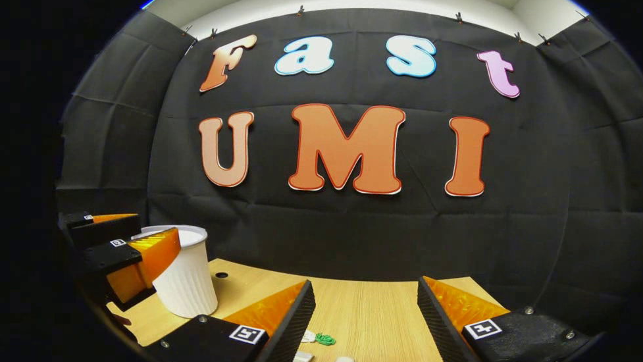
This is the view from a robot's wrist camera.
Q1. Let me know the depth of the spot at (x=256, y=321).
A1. 9 centimeters.

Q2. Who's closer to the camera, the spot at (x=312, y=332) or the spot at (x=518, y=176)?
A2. The spot at (x=312, y=332).

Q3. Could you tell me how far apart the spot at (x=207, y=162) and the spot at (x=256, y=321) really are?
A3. 74 centimeters.

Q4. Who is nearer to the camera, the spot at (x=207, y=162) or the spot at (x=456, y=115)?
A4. The spot at (x=456, y=115).

